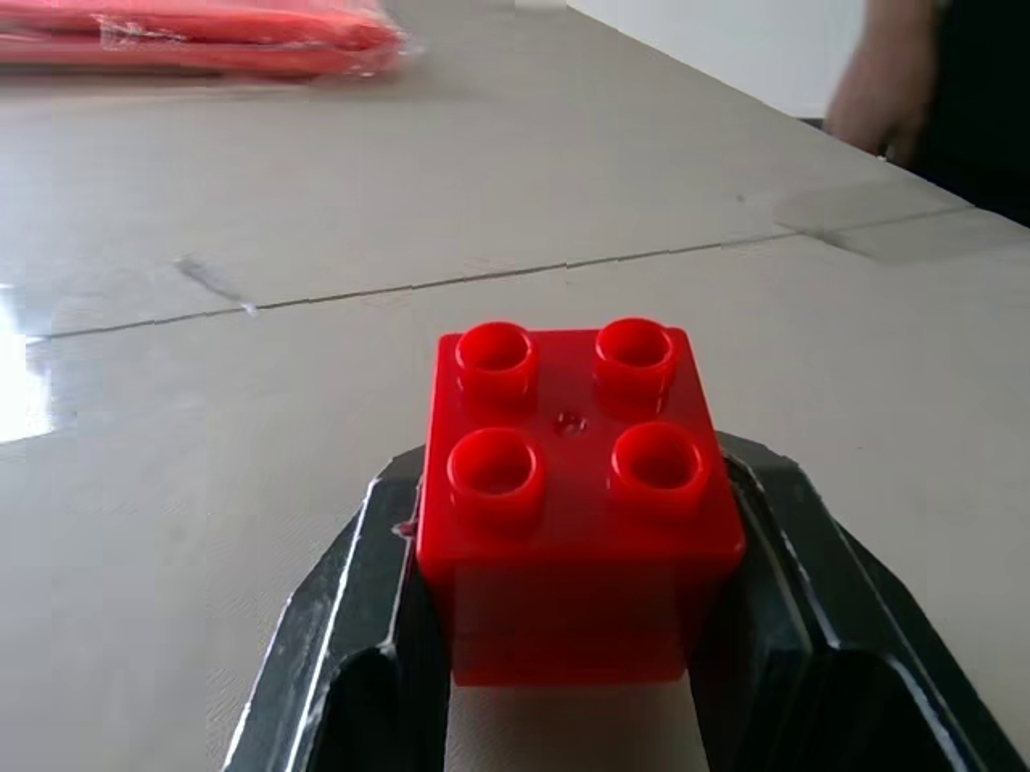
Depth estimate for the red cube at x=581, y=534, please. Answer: 6.1 cm
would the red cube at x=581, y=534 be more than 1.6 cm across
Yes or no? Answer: yes
